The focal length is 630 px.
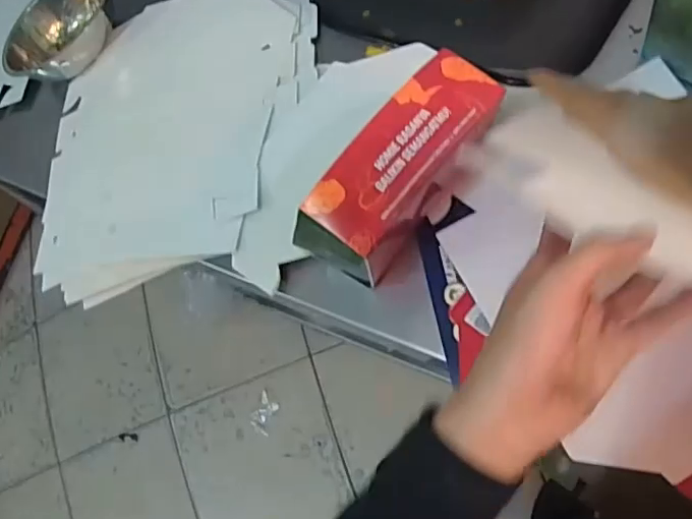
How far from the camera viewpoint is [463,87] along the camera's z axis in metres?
0.465

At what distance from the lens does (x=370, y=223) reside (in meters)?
0.448

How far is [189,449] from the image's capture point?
140.9 centimetres

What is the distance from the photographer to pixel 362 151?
0.449 m

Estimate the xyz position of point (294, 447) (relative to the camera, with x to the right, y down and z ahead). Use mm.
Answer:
(-127, 409, 1366)

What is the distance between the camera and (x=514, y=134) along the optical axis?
0.429 metres

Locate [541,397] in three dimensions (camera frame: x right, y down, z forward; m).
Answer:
(0.084, 0.059, 0.256)

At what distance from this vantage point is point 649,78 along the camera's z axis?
538 mm

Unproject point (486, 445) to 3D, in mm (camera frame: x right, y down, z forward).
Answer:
(60, 81, 259)

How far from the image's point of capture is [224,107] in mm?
647

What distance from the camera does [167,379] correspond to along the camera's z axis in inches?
58.62

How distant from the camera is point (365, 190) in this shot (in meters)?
0.449
